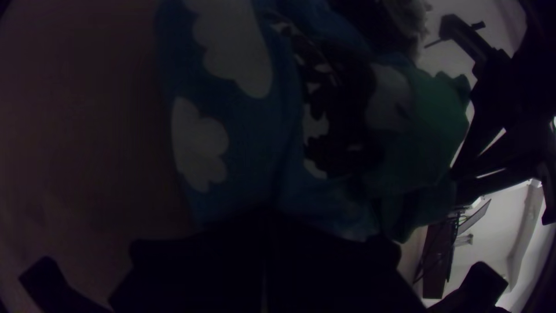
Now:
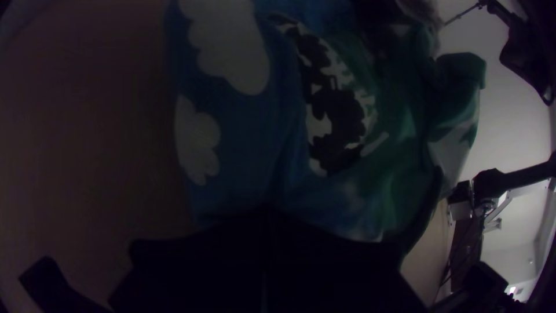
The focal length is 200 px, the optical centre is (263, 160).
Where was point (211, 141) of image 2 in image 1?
moved
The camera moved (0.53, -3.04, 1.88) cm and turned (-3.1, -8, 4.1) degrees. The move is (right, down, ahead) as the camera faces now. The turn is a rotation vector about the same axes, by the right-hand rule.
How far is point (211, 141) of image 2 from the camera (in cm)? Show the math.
Same point in image 1: it moved, so can't triangulate
Estimated depth ~ 7.5 cm
